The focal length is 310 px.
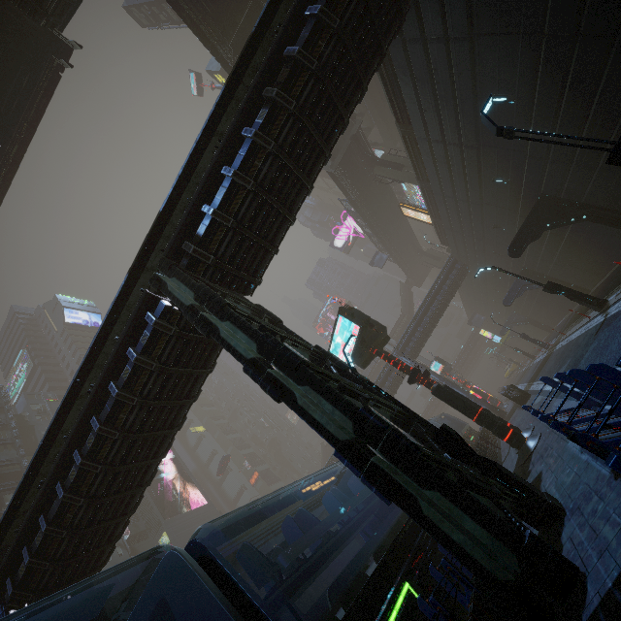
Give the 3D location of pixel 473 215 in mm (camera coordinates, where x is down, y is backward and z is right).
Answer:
(-7079, -23234, 12234)

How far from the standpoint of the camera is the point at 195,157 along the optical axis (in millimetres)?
9875

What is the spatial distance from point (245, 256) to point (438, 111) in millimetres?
12602

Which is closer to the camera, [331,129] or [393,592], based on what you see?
[393,592]

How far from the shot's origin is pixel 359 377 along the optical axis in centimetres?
850

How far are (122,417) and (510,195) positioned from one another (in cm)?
2289

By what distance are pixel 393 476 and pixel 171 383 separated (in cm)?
826

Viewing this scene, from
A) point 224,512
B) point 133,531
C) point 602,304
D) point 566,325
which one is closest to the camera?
point 602,304

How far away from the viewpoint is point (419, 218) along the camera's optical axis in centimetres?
3441

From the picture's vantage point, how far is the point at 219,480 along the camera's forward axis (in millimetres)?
75812

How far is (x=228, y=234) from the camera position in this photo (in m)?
9.93

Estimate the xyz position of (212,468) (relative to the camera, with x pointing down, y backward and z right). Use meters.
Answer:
(39.26, -77.31, -24.28)

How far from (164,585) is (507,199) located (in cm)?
2354

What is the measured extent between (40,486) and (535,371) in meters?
35.3

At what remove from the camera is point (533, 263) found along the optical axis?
25.4 meters

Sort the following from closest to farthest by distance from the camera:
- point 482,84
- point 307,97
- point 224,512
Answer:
point 307,97, point 482,84, point 224,512

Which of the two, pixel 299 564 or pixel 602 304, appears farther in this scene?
pixel 602 304

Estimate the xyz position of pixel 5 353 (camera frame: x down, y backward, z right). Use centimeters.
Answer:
(1061, -7631, -7500)

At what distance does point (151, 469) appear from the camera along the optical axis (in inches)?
477

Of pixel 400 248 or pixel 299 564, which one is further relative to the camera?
pixel 400 248

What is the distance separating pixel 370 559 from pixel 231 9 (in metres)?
36.1

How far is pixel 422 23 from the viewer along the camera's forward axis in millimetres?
11750

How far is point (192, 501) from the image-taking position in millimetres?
54031
